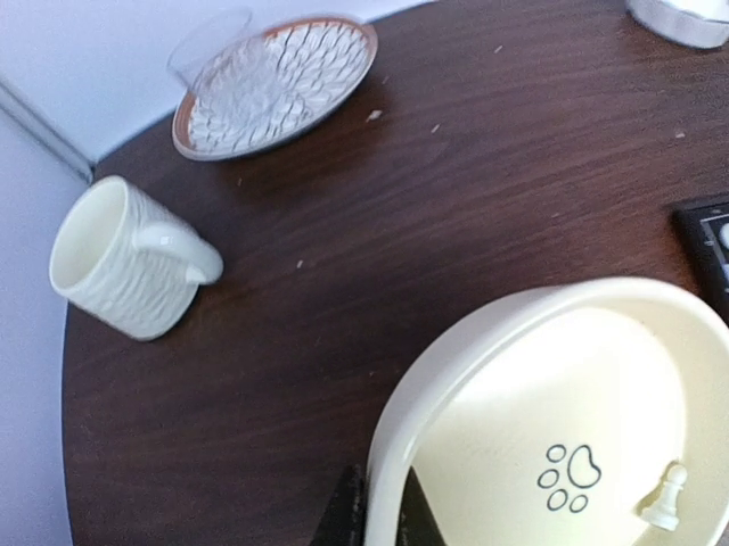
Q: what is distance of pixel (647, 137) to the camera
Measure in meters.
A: About 0.227 meters.
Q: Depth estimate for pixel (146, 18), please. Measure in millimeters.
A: About 312 millimeters.
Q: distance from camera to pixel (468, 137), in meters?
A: About 0.264 meters.
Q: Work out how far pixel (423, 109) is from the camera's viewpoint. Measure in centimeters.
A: About 28.7 centimeters.
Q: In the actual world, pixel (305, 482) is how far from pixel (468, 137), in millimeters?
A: About 257 millimeters.
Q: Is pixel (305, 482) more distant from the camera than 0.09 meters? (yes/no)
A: Yes.
